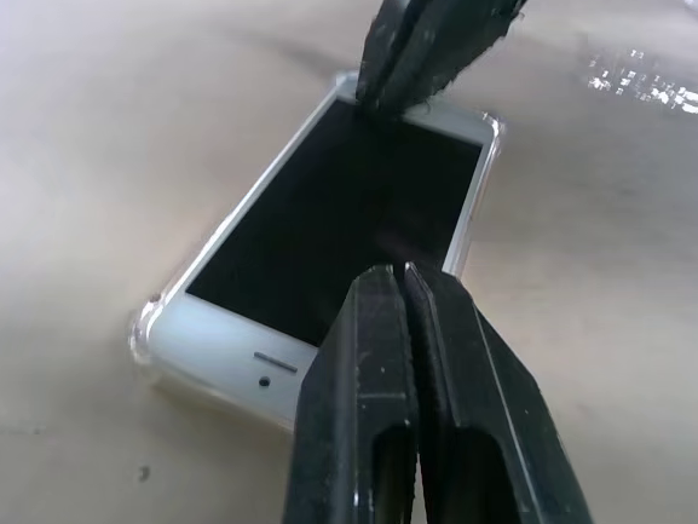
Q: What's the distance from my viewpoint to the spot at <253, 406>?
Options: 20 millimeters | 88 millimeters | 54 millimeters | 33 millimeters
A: 88 millimeters
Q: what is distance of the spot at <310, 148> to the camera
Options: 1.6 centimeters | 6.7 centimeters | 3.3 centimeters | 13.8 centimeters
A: 13.8 centimeters
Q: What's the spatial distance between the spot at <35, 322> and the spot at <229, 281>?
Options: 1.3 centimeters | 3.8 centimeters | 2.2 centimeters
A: 3.8 centimeters
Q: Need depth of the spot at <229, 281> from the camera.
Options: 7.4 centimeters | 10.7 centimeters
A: 10.7 centimeters
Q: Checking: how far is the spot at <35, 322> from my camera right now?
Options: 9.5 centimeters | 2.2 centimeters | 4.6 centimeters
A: 9.5 centimeters
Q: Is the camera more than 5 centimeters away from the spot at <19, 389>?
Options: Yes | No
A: Yes
